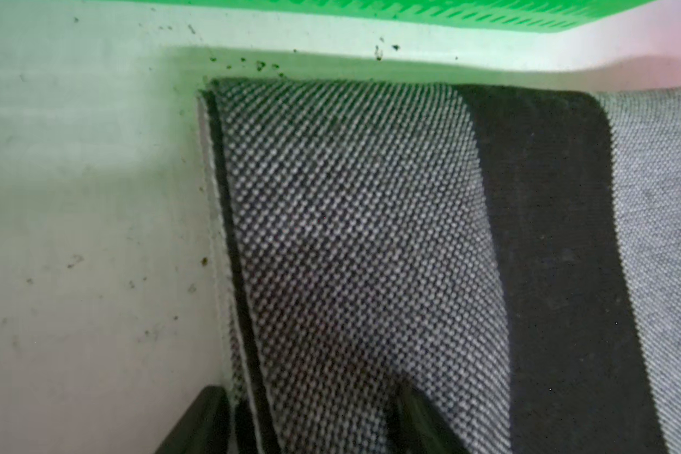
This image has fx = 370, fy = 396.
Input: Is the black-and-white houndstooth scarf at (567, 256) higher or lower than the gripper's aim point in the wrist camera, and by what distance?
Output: 1.7 centimeters up
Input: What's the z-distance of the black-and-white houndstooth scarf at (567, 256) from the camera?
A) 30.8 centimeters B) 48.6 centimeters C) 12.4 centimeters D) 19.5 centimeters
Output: C
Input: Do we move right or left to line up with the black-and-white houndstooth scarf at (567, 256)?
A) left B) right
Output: B
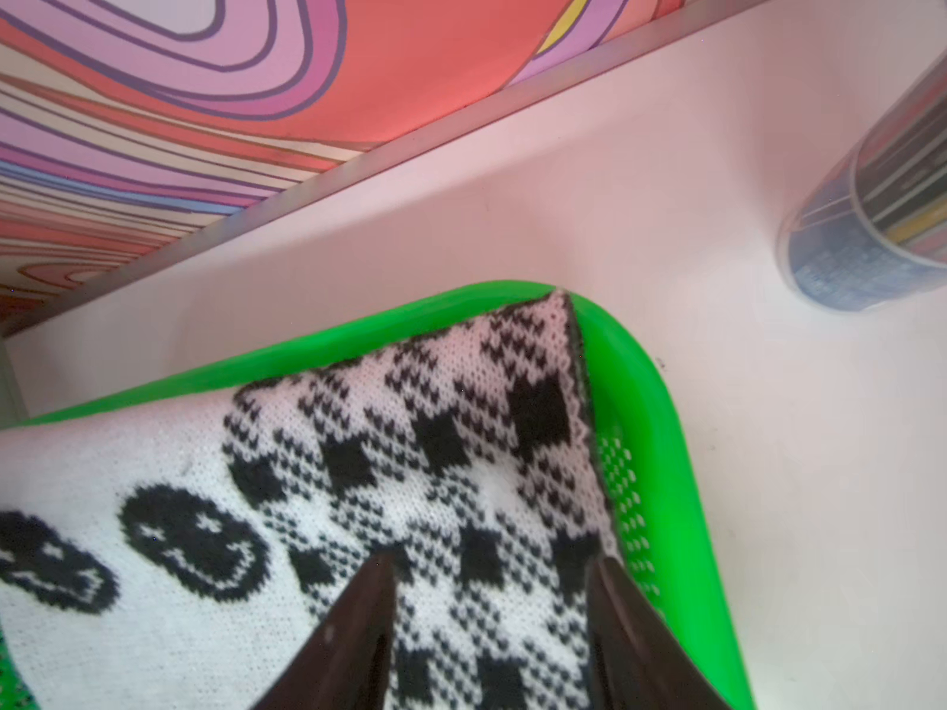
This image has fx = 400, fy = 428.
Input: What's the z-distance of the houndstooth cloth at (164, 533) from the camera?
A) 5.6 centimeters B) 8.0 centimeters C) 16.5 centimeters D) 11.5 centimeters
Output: C
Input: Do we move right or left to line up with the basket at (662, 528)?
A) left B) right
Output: B
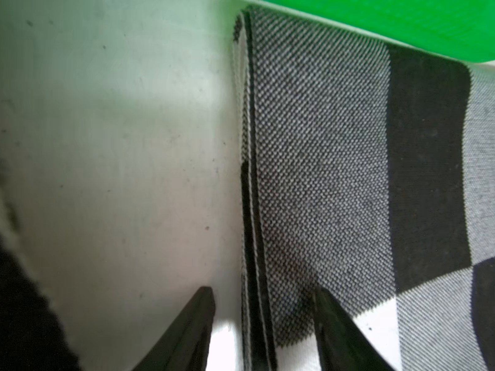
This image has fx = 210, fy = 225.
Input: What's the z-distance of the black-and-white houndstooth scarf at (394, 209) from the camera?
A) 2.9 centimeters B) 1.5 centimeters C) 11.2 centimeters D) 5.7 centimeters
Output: C
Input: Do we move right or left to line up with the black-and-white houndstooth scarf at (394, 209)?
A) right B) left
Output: A
